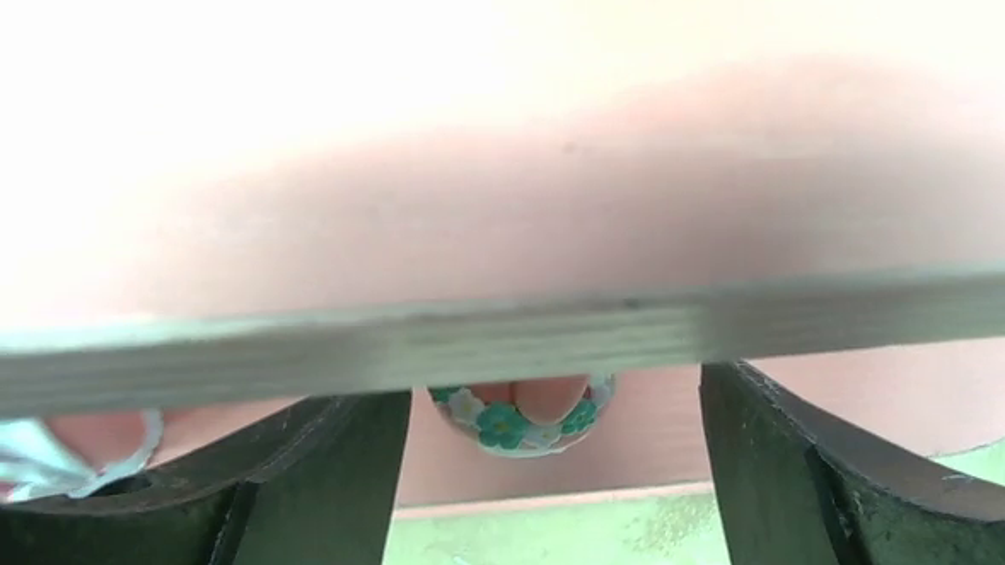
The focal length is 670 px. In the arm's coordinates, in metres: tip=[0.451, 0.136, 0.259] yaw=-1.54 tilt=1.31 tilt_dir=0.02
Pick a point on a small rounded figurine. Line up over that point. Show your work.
Small rounded figurine: pixel (529, 417)
Where the gripper would land: (538, 496)
Gap right in the picture ≈ -0.004 m
Gap up in the picture ≈ -0.014 m, after correcting for the viewing angle (in raw pixels, the point is above the landing spot)
Picture right, in the arm's axes = (cos(yaw), sin(yaw)) = (cos(-1.54), sin(-1.54)) = (0.031, -1.000)
Picture up, in the arm's axes = (-sin(yaw), cos(yaw)) = (1.000, 0.031)
Move = gap right × picture right + gap up × picture up = -0.004 × (0.031, -1.000) + (-0.014) × (1.000, 0.031) = (-0.014, 0.004) m
Goal = tip + move = (0.451, 0.136) + (-0.014, 0.004) = (0.437, 0.140) m
Distance to move = √((-0.014)² + 0.004²) = 0.015 m
Lined up before the move (within 0.02 m)? 0.015 < 0.02, so yes
